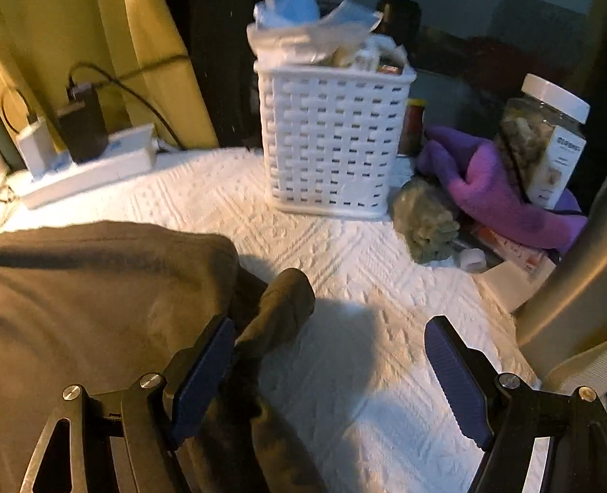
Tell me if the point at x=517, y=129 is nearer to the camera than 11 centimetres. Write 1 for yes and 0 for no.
0
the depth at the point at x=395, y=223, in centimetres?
21.8 centimetres
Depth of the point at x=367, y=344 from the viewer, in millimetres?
160 millimetres
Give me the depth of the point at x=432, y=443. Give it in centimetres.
11.8 centimetres
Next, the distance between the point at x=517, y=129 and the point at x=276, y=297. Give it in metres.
0.230 metres
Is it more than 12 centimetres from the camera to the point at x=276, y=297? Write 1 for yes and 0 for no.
1
